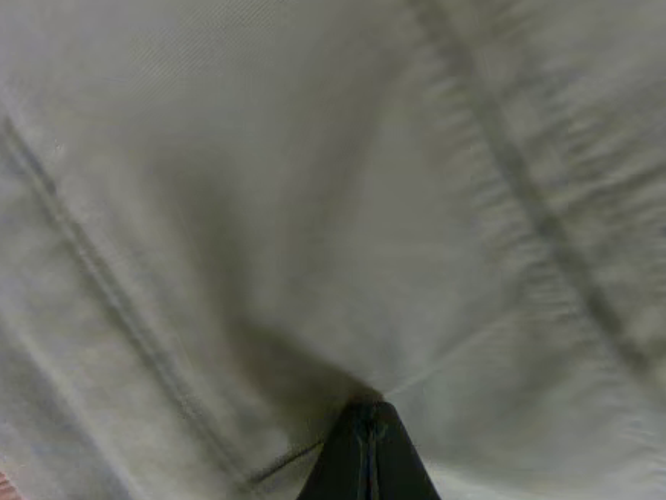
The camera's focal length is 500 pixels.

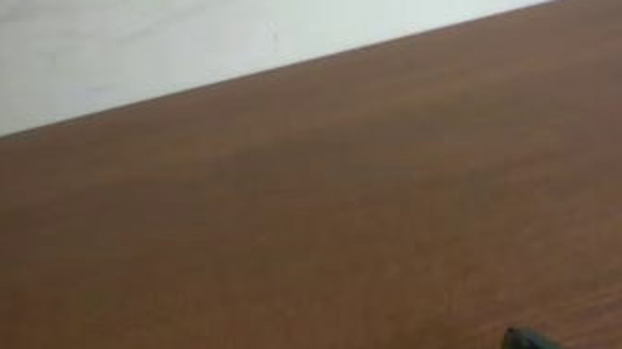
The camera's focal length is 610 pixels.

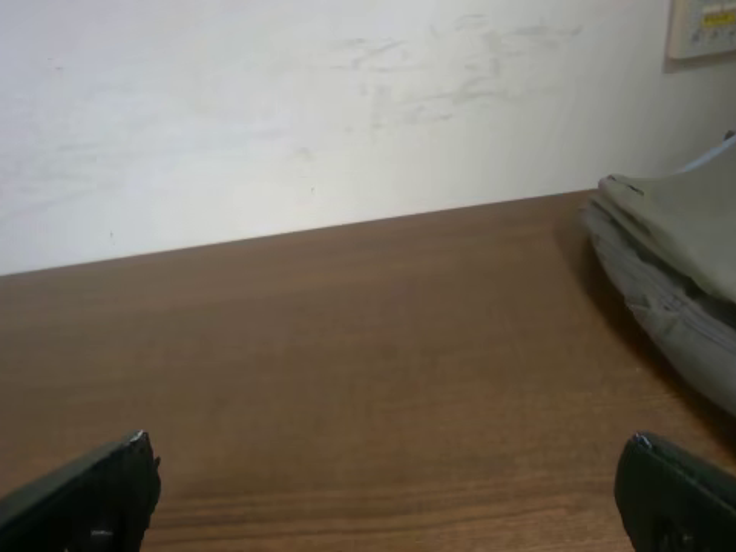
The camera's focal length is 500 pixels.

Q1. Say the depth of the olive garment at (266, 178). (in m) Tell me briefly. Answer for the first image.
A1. Its depth is about 0.098 metres.

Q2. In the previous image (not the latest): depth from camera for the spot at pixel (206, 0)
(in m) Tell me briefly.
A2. 0.585 metres or so.

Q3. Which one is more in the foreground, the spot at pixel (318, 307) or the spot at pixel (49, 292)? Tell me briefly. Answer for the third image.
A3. The spot at pixel (318, 307) sits closer.

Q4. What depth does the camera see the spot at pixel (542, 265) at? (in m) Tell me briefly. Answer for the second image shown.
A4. I'd say 0.359 metres.

